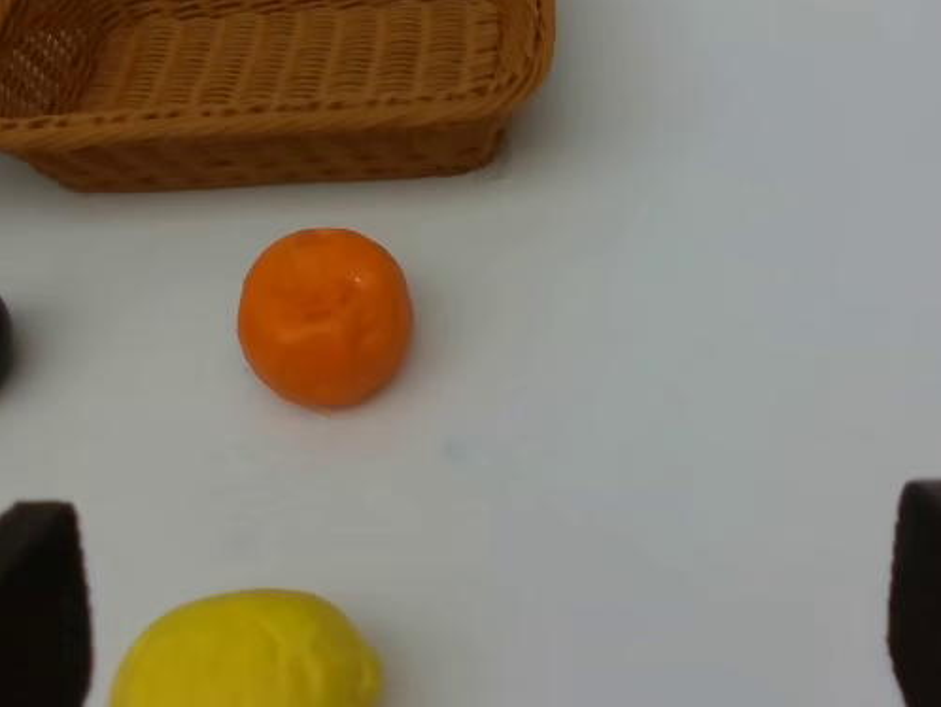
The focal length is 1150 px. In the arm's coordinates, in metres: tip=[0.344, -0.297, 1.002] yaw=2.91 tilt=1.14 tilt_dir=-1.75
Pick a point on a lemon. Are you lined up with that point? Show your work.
Lemon: pixel (248, 656)
Spot straight below the gripper: below the image
Gap right in the image ≈ -0.085 m
Gap up in the image ≈ 0.086 m
Image right, in the arm's axes = (cos(yaw), sin(yaw)) = (cos(2.91), sin(2.91)) = (-0.973, 0.230)
Image up, in the arm's axes = (-sin(yaw), cos(yaw)) = (-0.230, -0.973)
Move = gap right × image right + gap up × image up = -0.085 × (-0.973, 0.230) + 0.086 × (-0.230, -0.973) = (0.063, -0.103) m
Goal = tip + move = (0.344, -0.297) + (0.063, -0.103) = (0.407, -0.400) m
Distance to move = √(0.063² + (-0.103)²) = 0.121 m
Lined up (within 0.02 m)? 0.121 ≥ 0.02, so no
